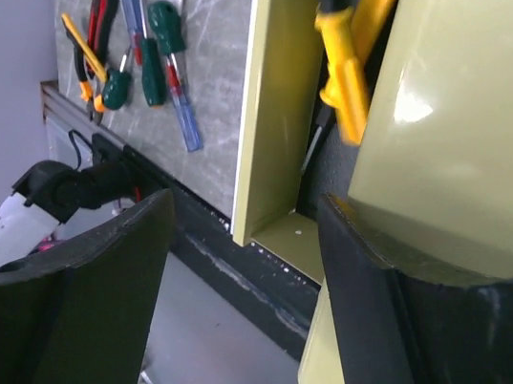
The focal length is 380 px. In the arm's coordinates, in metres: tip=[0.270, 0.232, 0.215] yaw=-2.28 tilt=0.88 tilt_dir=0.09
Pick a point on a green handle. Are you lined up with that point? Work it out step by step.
Green handle: pixel (163, 16)
Spot straight below the gripper: (278, 182)
Offset right in the picture ≈ -0.275 m
Offset up in the picture ≈ 0.081 m
Picture right, in the arm's axes = (cos(yaw), sin(yaw)) = (cos(-2.28), sin(-2.28)) = (-0.651, -0.759)
Picture up, in the arm's axes = (-sin(yaw), cos(yaw)) = (0.759, -0.651)
Move = offset right · picture right + offset up · picture up = -0.275 · (-0.651, -0.759) + 0.081 · (0.759, -0.651) = (0.241, 0.156) m
Goal = tip + move = (0.270, 0.232) + (0.241, 0.156) = (0.511, 0.388) m
Distance to move = √(0.241² + 0.156²) = 0.287 m
Lined up (within 0.02 m)? 0.287 ≥ 0.02, so no
